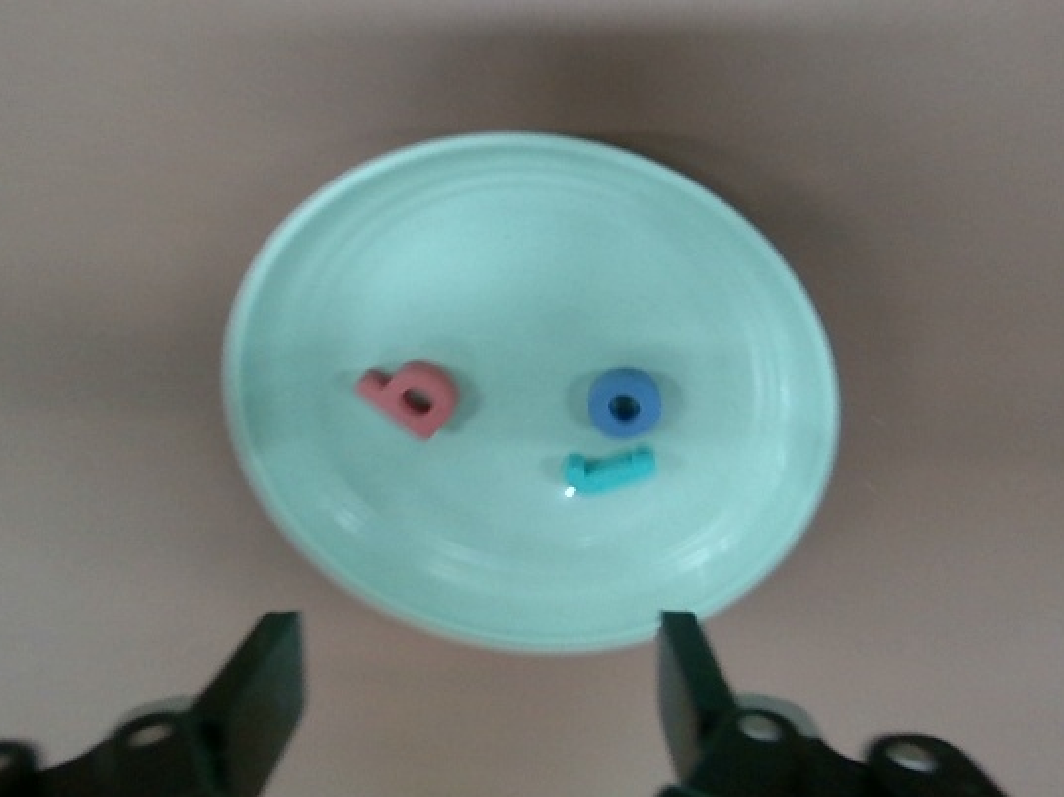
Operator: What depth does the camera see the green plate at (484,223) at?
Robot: About 24.2cm from the camera.
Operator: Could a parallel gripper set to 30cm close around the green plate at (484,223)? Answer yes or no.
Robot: Yes
